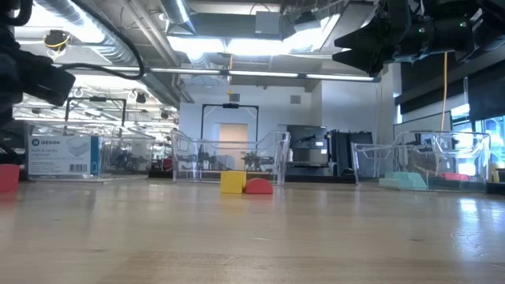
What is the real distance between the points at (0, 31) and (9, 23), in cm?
2.0
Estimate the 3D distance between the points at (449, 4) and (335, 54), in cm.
18.7
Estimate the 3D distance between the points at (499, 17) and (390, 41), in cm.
16.2
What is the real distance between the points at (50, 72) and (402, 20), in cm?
46.7
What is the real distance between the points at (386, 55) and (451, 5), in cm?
11.6
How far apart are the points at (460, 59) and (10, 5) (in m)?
0.62
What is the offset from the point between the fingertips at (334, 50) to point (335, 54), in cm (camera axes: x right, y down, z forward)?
1.1, 0.1, 2.4
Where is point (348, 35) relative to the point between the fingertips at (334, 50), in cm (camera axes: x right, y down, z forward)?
1.2, -1.0, -3.9
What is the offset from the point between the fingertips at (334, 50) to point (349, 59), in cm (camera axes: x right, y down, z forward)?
3.7, 1.1, 1.9
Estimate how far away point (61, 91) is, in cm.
31.1
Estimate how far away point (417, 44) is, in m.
0.43
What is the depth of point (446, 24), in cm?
41.4
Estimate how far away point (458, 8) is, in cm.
42.3
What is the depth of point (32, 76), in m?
0.29
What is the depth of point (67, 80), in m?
0.32
